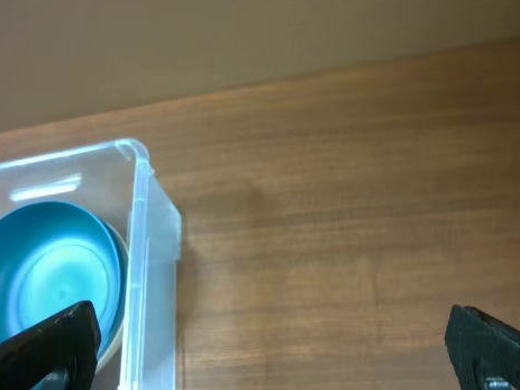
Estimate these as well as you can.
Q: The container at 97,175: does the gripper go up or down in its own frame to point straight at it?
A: Move the gripper down.
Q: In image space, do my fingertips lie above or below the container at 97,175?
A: The fingertips appear below the container at 97,175 in the photo.
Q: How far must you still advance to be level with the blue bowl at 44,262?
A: The blue bowl at 44,262: 0.279 m.
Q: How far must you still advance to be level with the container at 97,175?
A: The container at 97,175: 0.281 m.
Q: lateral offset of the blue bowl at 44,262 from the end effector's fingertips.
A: Probably 0.284 m to the left.
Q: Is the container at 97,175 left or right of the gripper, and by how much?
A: About 0.198 m to the left, I think.
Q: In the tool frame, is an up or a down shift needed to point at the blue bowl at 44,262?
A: Move the gripper down.
